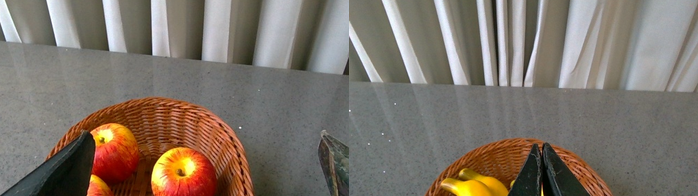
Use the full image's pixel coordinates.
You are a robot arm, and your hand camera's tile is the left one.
From the wrist camera view, how far is the wicker basket seen at (238,156) from the fingertips?
239 mm
